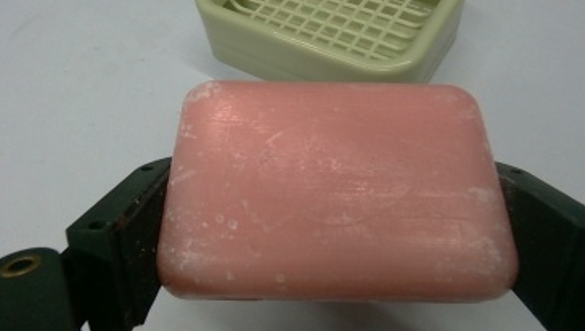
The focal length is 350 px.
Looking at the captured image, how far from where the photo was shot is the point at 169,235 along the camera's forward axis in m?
0.071

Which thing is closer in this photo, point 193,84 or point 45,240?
point 45,240

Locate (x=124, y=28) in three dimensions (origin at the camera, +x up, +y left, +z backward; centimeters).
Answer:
(8.9, 10.8, -22.5)

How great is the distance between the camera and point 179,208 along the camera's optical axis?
0.240ft

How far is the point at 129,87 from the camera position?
0.651 feet

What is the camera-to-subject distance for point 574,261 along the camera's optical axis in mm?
63

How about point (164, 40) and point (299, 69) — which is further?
point (164, 40)

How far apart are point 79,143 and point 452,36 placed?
0.198m

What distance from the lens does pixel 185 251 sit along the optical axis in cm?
6.9

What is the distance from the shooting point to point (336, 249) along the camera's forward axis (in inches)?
2.68

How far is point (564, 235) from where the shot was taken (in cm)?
6.5

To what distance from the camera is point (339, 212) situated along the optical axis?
71 millimetres

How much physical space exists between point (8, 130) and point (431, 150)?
22.4cm

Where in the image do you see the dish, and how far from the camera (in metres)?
[343, 20], 0.177 metres

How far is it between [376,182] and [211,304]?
0.306ft

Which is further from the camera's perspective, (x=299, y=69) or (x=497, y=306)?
(x=299, y=69)

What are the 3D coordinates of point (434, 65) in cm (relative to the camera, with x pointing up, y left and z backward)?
(4.8, -6.8, -16.5)

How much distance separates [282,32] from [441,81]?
81mm
